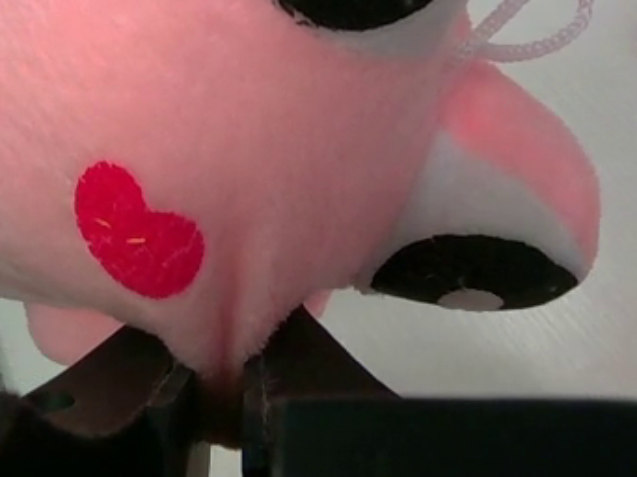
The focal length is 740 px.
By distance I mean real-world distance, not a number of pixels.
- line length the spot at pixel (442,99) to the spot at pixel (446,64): 0.7 cm
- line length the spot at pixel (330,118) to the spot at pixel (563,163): 4.4 cm
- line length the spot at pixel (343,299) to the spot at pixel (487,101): 23.9 cm
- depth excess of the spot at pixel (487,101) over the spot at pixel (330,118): 2.0 cm
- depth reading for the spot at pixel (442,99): 9.7 cm
